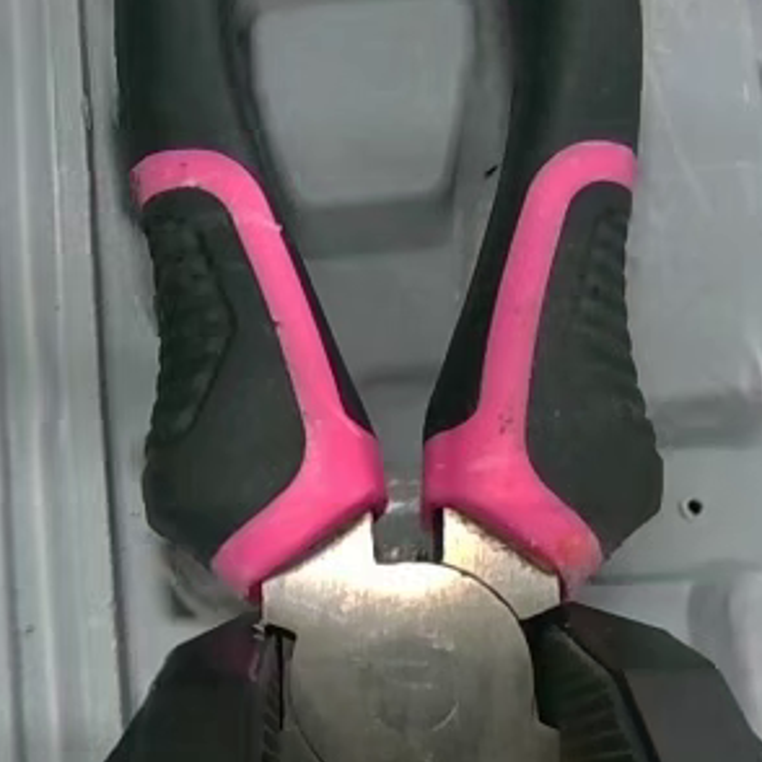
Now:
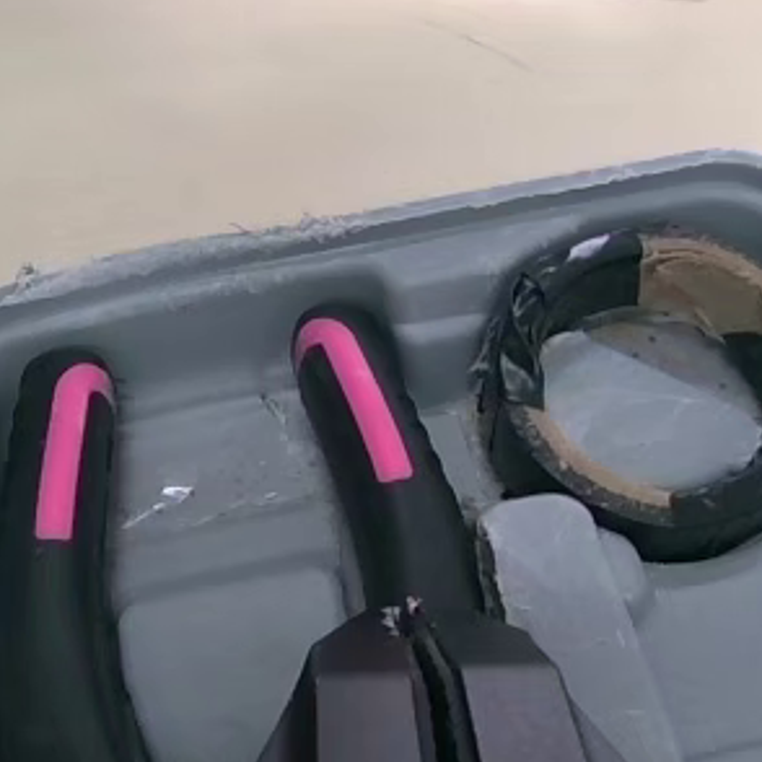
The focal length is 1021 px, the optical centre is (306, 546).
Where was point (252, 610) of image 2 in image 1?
[384, 31]
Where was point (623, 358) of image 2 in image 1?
out of view
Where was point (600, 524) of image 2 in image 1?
out of view
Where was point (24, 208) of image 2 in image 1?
out of view
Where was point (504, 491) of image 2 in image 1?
out of view
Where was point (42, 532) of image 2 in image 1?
out of view
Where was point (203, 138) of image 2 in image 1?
out of view
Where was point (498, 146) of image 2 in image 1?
out of view
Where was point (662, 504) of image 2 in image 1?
out of view
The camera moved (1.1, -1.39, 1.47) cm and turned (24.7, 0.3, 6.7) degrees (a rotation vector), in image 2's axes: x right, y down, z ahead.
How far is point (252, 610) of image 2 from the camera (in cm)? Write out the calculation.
In image 1: (384, 31)
Lens distortion: small
With the camera's turn undone = (384, 31) rotated by (-24.7, -0.3, -6.7) degrees = (341, 504)
Shift in y = 504 − 610 = -106 px
Pixels from centre = 504 − 546 = -42 px
Depth = (focal length × move down − pixels from centre × move ahead) ÷ shift = (1021 × (-1.39) − (-42) × 1.47) ÷ (-106) = (-1419.19 − (-61.74)) ÷ (-106) = -1357.45 ÷ (-106) = 12.8 cm
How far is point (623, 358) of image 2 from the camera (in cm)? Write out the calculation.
In image 1: out of view, so can't triangulate
Depth ≈ 13.4 cm
